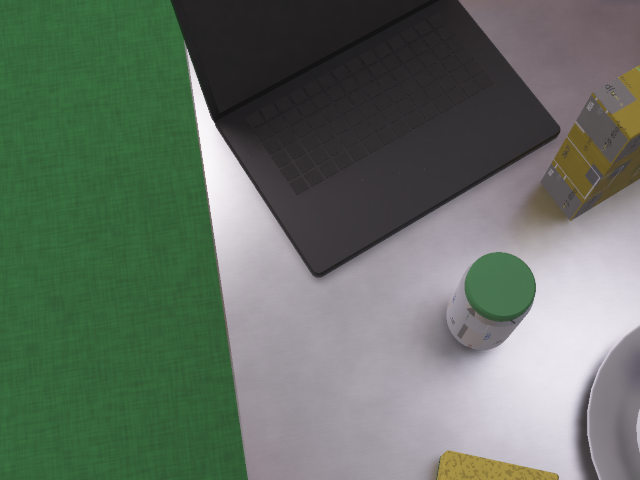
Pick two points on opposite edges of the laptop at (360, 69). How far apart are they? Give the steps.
Real size ≈ 32.5 cm
Opposite edges: (230, 147), (464, 9)
Size in the image = √((464 − 230)² + (147 − 9)²) = 272 px
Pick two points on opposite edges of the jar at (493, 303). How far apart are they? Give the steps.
Real size ≈ 6.7 cm
Opposite edges: (462, 277), (518, 324)
Size in the image = √((518 − 462)² + (324 − 277)²) = 73 px
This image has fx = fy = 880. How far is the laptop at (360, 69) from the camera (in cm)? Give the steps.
Distance from the camera = focal length × real size / size in the image = 880 × 32.5 / 272 = 105.1 cm
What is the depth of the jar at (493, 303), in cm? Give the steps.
Distance from the camera = focal length × real size / size in the image = 880 × 6.7 / 73 = 80.8 cm
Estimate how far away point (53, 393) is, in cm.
167.1
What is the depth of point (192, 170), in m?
1.834
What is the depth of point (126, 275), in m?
1.753
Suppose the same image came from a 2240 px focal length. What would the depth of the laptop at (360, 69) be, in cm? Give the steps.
Distance from the camera = focal length × real size / size in the image = 2240 × 32.5 / 272 = 267.6 cm
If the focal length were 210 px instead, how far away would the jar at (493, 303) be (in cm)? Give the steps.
Distance from the camera = focal length × real size / size in the image = 210 × 6.7 / 73 = 19.3 cm
